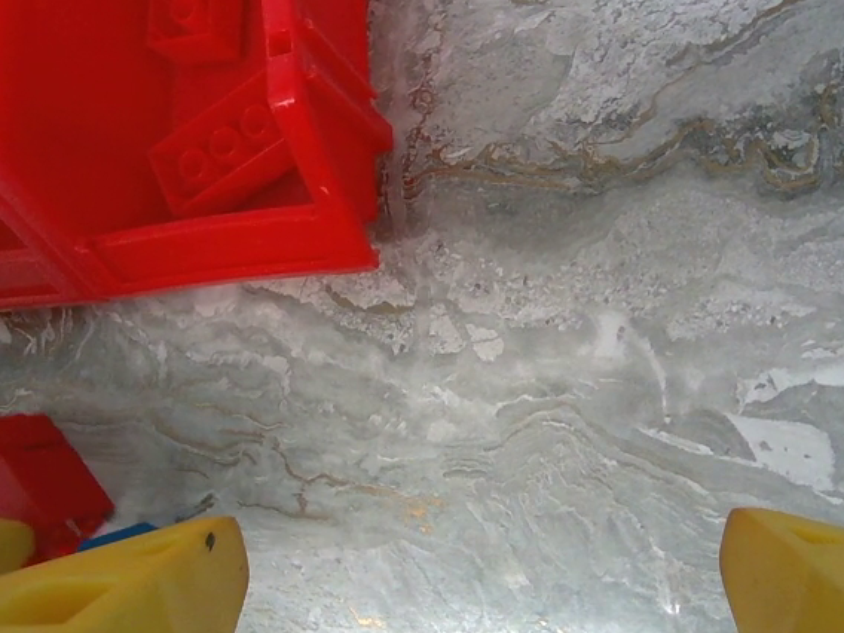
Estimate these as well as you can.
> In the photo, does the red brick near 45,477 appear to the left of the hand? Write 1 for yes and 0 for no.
1
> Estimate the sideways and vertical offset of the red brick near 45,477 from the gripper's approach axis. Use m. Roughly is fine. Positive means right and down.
(-0.19, 0.10)
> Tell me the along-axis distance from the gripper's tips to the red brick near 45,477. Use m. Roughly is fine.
0.13
